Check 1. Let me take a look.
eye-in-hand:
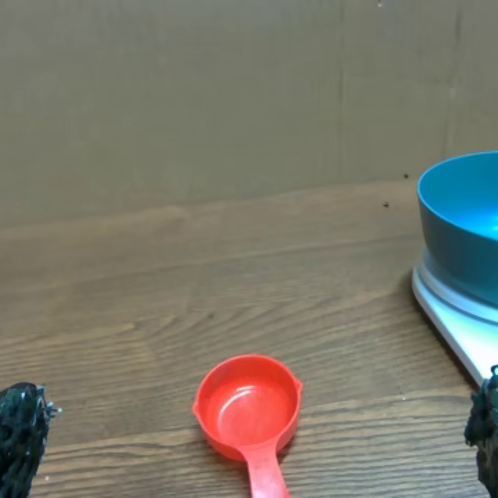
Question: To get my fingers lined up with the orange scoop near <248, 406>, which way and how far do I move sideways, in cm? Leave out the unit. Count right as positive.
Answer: -1.1

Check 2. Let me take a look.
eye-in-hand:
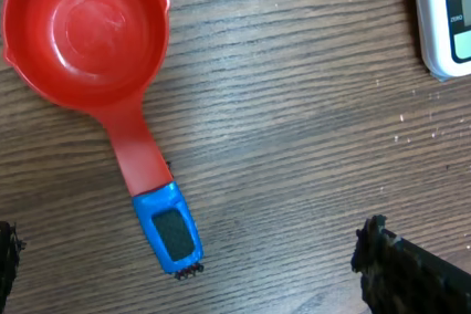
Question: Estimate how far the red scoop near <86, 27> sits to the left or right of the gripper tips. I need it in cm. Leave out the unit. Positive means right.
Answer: -4.7

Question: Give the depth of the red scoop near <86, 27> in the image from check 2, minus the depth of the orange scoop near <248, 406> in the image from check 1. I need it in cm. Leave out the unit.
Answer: -13.4

